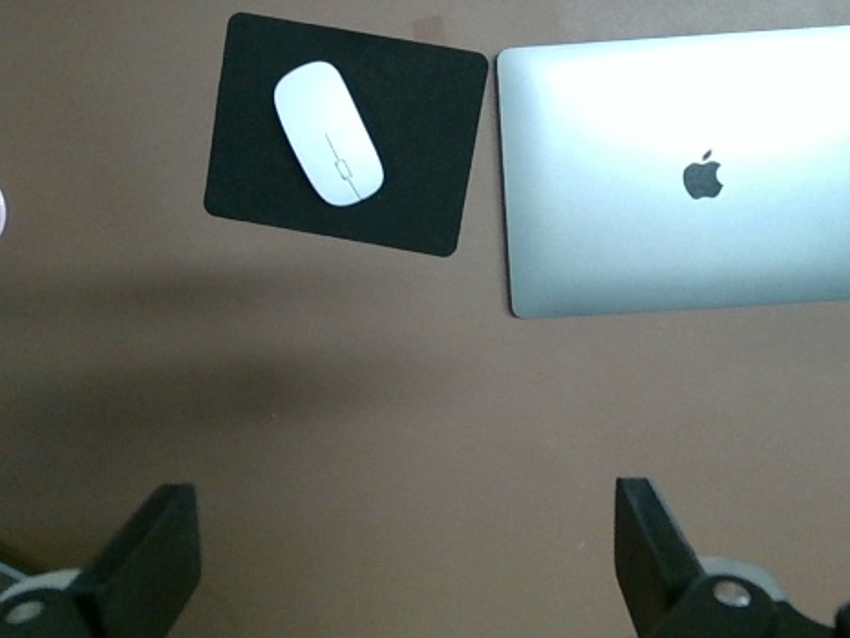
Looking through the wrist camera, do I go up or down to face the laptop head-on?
up
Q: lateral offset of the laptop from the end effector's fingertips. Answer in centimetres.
19.3 centimeters right
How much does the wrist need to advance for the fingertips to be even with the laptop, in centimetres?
around 39.2 centimeters
